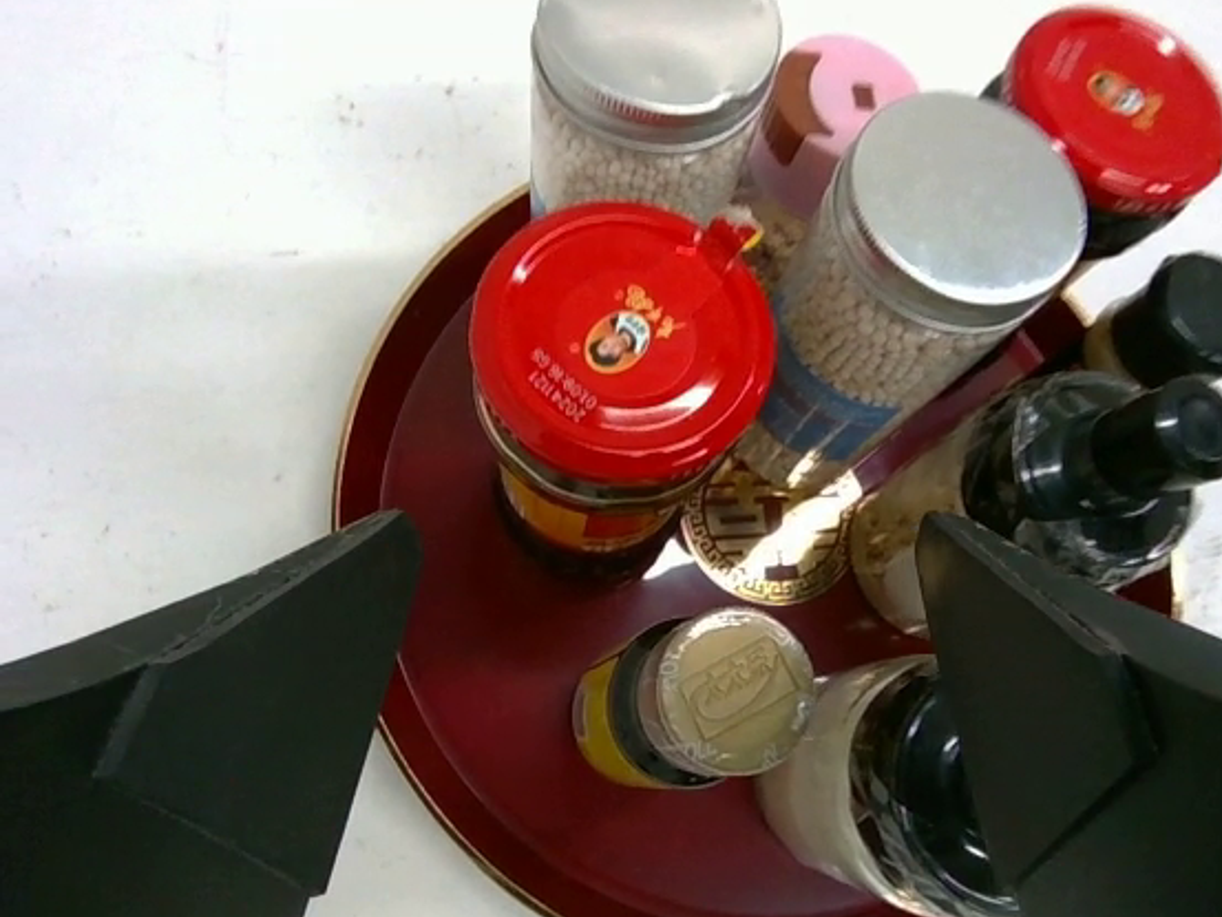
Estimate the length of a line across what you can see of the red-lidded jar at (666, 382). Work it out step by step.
True size ≈ 6.3 cm
Edges: (478, 404), (772, 370)
Size in pixels = √((772 - 478)² + (404 - 370)²) = 296 px
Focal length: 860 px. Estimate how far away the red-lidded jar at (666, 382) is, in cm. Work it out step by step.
Distance = focal length × true size / size in pixels = 860 × 6.3 / 296 = 18.3 cm
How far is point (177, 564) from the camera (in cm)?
28.2
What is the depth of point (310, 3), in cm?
36.3
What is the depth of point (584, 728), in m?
0.250
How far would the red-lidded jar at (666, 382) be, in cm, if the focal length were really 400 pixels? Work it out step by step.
Distance = focal length × true size / size in pixels = 400 × 6.3 / 296 = 8.5 cm
